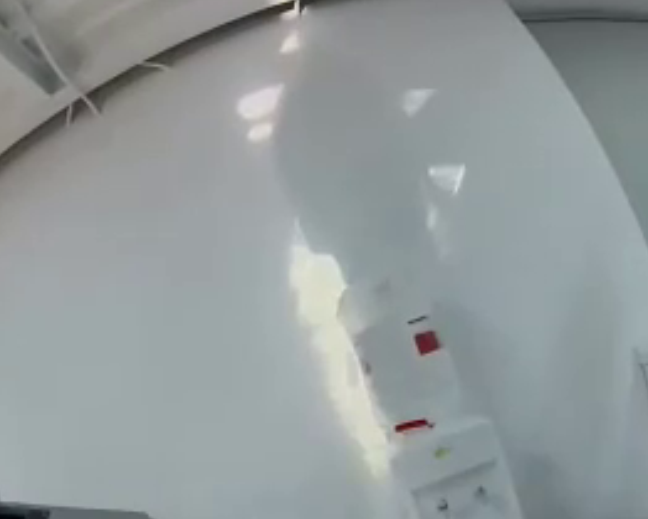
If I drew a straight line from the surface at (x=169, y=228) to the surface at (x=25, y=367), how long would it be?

about 87.0 centimeters

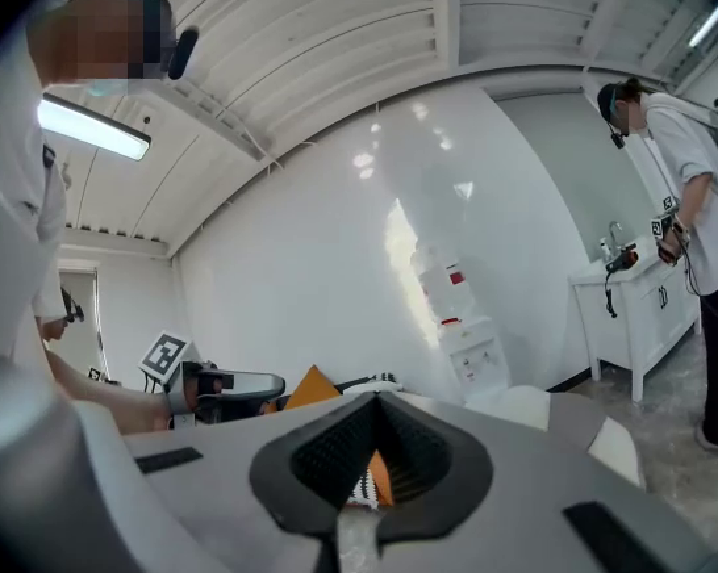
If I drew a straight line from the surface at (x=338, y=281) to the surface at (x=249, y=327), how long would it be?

about 99.0 centimeters

